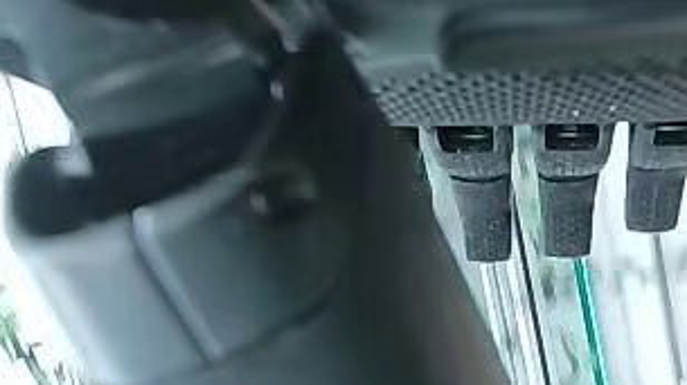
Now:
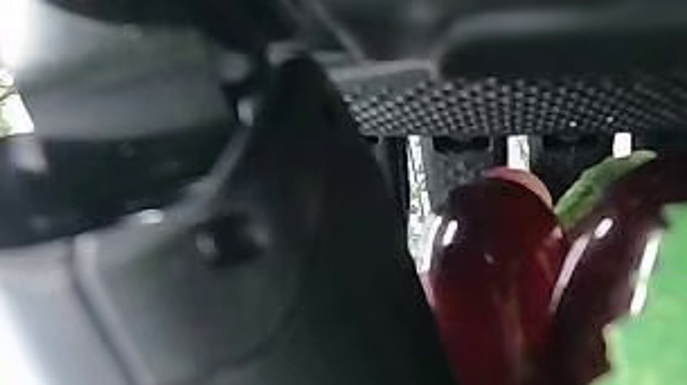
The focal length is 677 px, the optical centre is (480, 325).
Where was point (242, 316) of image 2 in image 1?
moved
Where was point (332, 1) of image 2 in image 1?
on the gripper
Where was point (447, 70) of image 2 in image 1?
on the gripper
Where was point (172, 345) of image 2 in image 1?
moved
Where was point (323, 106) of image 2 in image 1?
on the gripper
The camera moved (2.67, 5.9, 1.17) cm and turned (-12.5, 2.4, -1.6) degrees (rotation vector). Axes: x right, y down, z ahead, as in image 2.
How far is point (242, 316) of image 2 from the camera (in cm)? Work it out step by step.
In image 1: it moved, so can't triangulate
Depth by eye ≈ 5.8 cm
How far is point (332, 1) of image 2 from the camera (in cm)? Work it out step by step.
In image 1: it moves with the camera, so can't triangulate
Depth by eye ≈ 5.4 cm
